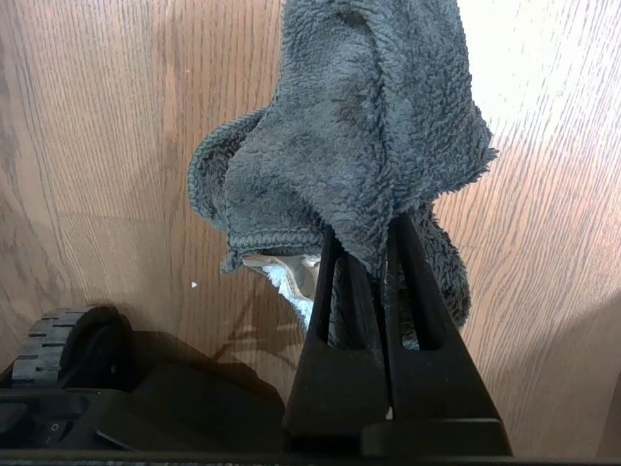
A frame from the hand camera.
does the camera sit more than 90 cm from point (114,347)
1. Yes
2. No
2.
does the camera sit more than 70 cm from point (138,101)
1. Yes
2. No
2.
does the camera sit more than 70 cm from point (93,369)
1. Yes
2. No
2.
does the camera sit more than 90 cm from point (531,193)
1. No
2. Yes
1.
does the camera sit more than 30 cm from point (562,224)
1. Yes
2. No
1.
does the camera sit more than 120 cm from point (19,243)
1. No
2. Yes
1.
